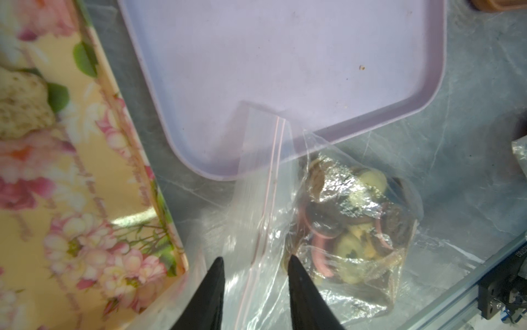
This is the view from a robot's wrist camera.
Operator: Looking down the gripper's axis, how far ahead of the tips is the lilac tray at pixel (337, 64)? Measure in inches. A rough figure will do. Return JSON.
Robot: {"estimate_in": 3}
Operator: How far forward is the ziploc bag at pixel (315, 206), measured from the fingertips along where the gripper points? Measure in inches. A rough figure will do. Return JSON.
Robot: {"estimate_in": 2}
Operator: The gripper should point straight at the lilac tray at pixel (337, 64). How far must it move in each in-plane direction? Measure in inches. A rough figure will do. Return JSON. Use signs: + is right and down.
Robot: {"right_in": 2, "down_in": -3}
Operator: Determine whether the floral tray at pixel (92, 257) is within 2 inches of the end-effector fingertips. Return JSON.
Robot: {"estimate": false}
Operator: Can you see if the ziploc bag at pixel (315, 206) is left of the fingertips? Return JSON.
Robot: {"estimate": false}
